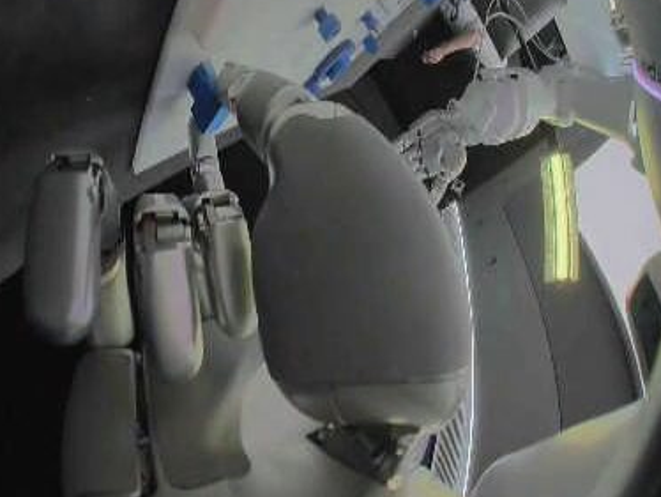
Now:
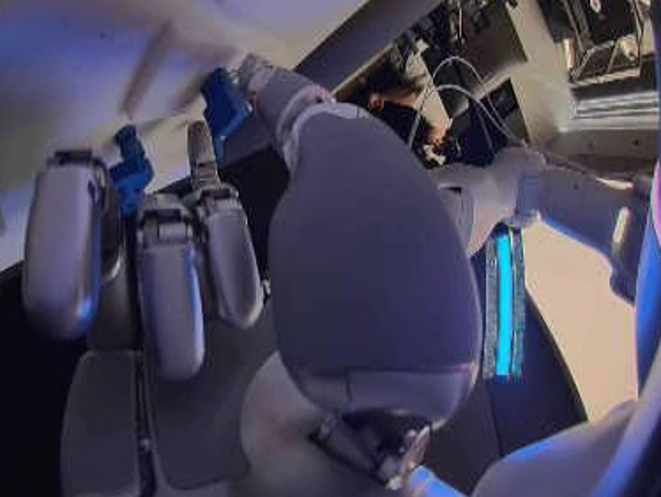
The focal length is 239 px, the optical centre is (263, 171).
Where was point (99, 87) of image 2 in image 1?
out of view
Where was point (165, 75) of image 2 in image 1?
out of view
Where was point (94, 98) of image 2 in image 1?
out of view
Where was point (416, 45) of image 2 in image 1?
out of view
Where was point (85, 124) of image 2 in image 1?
out of view
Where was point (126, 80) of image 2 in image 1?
out of view
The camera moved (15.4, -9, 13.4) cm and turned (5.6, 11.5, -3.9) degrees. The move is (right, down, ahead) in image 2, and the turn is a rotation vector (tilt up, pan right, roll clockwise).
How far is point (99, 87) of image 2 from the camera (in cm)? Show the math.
In image 1: out of view, so can't triangulate
Estimated depth ≈ 8.1 cm
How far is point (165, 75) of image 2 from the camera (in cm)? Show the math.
In image 1: out of view, so can't triangulate
Estimated depth ≈ 10.0 cm
